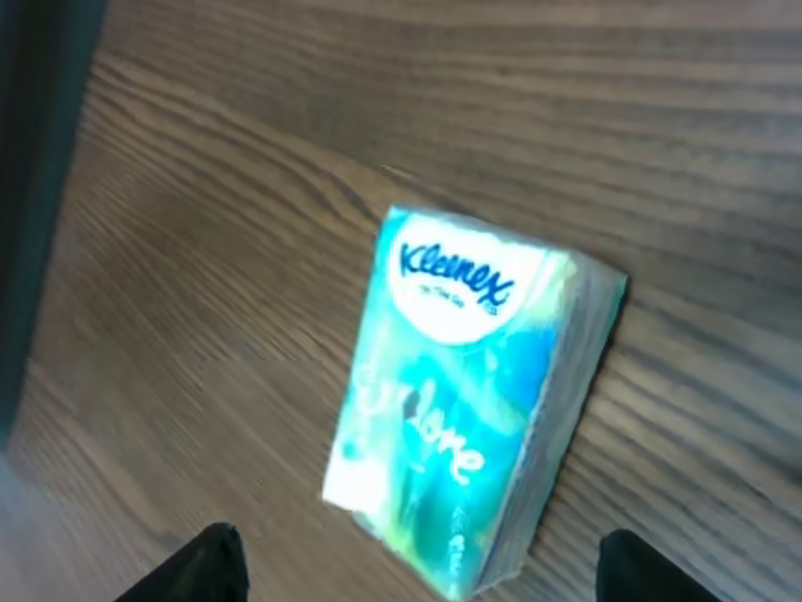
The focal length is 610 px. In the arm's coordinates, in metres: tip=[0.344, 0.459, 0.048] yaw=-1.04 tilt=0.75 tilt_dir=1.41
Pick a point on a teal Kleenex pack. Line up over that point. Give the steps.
Teal Kleenex pack: at (490, 310)
Spot straight below the gripper: (576, 491)
Offset right in the image: about -0.006 m
Offset up in the image: about 0.041 m
Image right, in the arm's axes = (cos(yaw), sin(yaw)) = (cos(-1.04), sin(-1.04)) = (0.506, -0.862)
Image up, in the arm's axes = (-sin(yaw), cos(yaw)) = (0.862, 0.506)
Move = offset right * image right + offset up * image up = -0.006 * (0.506, -0.862) + 0.041 * (0.862, 0.506) = (0.032, 0.026) m
New position = tip + move = (0.344, 0.459) + (0.032, 0.026) = (0.376, 0.485) m
Length of the move = sqrt(0.032^2 + 0.026^2) = 0.041 m
Lined up already (within 0.02 m)? 0.041 >= 0.02, so no
